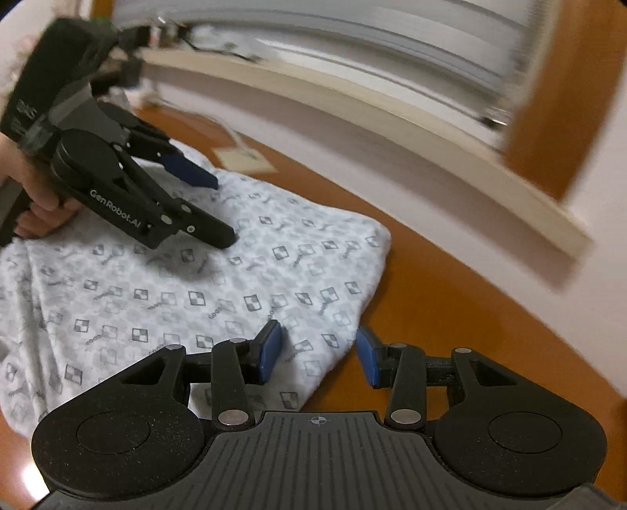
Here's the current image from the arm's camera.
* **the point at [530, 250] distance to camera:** 9.5 in
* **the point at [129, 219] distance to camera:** 5.0 in
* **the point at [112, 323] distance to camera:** 5.0 in
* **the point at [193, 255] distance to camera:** 6.9 in
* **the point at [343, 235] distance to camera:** 7.9 in
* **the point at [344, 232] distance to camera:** 8.0 in
